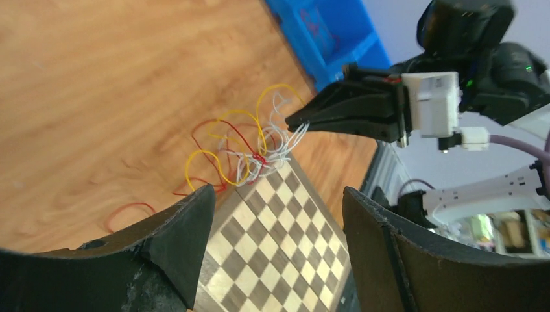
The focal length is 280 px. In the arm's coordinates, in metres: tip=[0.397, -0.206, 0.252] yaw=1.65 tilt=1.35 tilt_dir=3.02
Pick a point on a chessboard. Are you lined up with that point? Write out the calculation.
Chessboard: at (275, 269)
Spot straight below the gripper: (134, 232)
Error right in the image ≈ 0.201 m
Error up in the image ≈ -0.036 m
Image right, in the arm's axes = (cos(yaw), sin(yaw)) = (cos(1.65), sin(1.65)) = (-0.079, 0.997)
Image up, in the arm's axes = (-sin(yaw), cos(yaw)) = (-0.997, -0.079)
Move = error right * image right + error up * image up = 0.201 * (-0.079, 0.997) + (-0.036) * (-0.997, -0.079) = (0.020, 0.203) m
Target = tip + move = (0.397, -0.206) + (0.020, 0.203) = (0.417, -0.003) m
Distance to move = sqrt(0.020^2 + 0.203^2) = 0.204 m
Lined up (within 0.02 m)? 0.204 >= 0.02, so no
